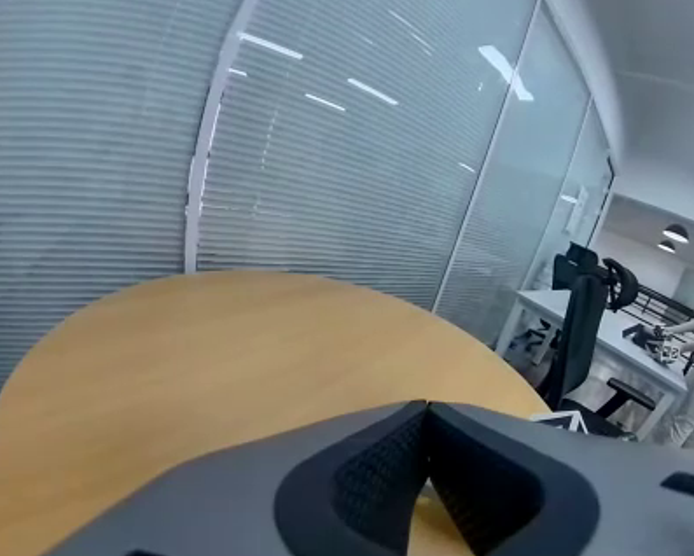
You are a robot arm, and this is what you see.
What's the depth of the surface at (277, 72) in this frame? That's 63.5 cm.
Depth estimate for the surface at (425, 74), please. Roughly 77.9 cm.
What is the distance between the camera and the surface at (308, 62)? I'd estimate 64.8 cm.
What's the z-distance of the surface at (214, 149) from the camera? 67.3 cm or so.
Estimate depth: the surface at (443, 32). The depth is 71.3 cm.
